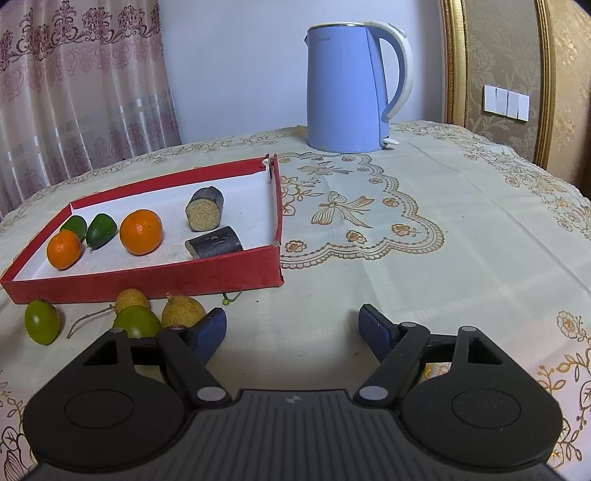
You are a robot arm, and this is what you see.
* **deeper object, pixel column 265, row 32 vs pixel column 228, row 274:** pixel column 265, row 32
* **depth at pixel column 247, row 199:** 30.6 centimetres
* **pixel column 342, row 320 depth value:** 16.3 centimetres
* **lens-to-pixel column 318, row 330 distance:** 15.8 centimetres
